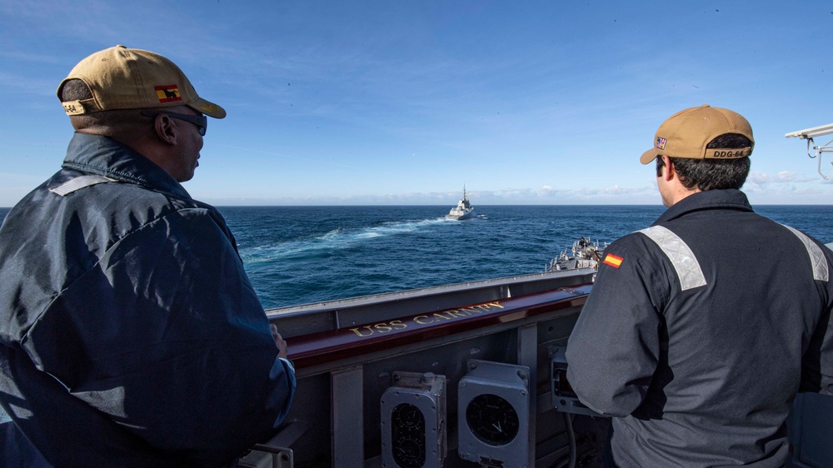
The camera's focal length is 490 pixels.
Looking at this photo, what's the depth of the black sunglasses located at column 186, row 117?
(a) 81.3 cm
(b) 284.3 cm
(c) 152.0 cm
(a) 81.3 cm
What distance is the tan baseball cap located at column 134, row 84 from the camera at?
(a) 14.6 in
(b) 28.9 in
(b) 28.9 in
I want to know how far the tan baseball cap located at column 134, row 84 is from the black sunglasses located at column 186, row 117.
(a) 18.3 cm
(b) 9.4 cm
(b) 9.4 cm
